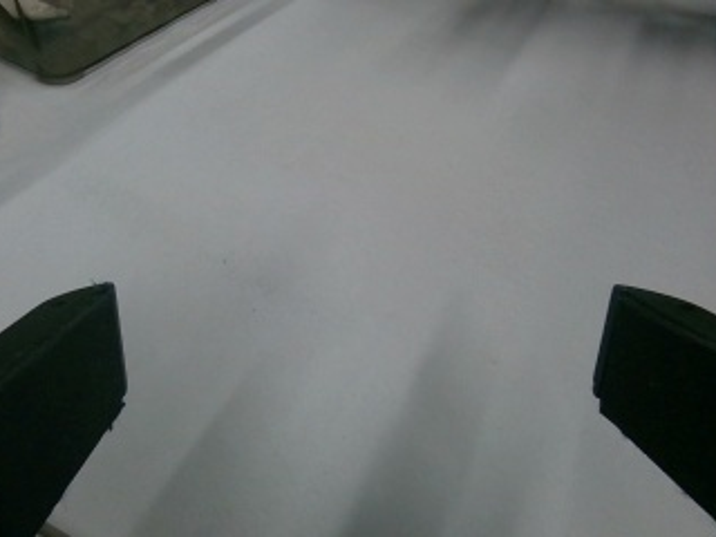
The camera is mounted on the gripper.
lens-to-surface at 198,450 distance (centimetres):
11.7
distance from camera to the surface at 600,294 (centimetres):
17.9
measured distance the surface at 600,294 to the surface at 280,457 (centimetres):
12.6
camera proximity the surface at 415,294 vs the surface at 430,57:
surface at 415,294
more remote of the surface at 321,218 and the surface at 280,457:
surface at 321,218
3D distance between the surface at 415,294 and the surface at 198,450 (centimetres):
8.2
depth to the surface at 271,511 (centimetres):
11.3
